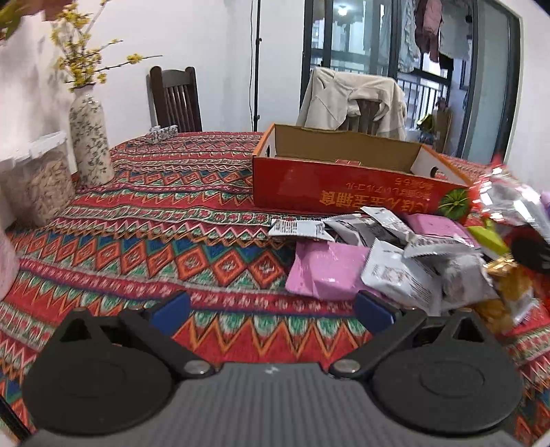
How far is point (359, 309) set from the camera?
12.6 centimetres

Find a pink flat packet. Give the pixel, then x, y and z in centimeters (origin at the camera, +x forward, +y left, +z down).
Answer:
(327, 272), at (21.5, -4.7, 3.7)

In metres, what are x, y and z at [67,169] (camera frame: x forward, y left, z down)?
(0.322, 0.346, -0.101)

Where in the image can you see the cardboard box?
[344, 154]

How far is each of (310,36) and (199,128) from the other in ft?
4.221

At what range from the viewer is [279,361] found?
0.540ft

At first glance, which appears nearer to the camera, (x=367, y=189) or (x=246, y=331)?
(x=246, y=331)

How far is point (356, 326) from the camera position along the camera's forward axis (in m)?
0.191

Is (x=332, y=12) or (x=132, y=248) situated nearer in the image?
(x=132, y=248)

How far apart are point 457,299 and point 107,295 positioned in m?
0.323

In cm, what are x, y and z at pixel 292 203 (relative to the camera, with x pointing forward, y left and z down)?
(33.1, -2.5, -3.3)

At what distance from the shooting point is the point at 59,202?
0.312 m

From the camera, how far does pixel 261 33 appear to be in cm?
140.2

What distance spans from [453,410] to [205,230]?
0.287 metres

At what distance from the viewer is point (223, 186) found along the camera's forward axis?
15.24 inches

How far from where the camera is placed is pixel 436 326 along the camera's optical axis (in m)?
0.076

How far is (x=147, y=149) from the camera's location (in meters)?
0.580

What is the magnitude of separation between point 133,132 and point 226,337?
75.3 cm
